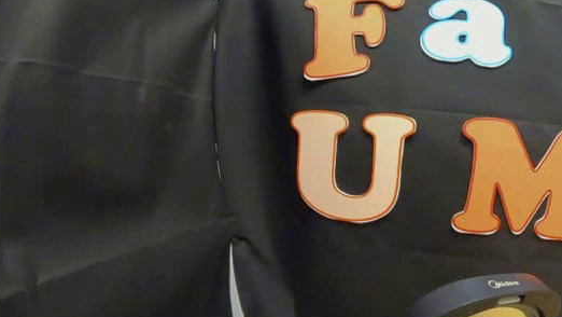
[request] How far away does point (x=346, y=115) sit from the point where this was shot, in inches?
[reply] 34.3 in
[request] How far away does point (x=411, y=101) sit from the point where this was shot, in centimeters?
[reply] 79.0 cm
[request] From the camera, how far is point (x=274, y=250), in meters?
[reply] 1.010 m
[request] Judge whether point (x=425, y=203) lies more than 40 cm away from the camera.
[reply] yes
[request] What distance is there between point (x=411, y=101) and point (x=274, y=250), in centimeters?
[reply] 62.5 cm
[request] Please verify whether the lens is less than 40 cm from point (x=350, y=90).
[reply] no
